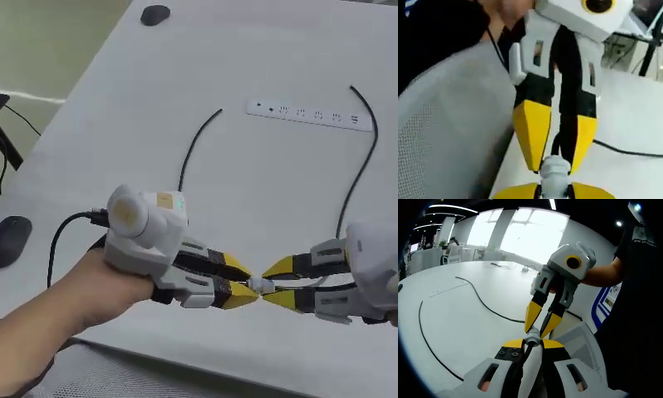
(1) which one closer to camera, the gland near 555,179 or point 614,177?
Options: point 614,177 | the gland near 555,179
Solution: the gland near 555,179
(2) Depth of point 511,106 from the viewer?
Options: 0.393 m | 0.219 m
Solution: 0.393 m
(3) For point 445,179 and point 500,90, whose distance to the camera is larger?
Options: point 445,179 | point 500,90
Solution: point 500,90
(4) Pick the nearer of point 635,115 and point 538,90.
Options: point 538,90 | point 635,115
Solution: point 538,90
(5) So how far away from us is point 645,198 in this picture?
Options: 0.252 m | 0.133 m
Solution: 0.252 m
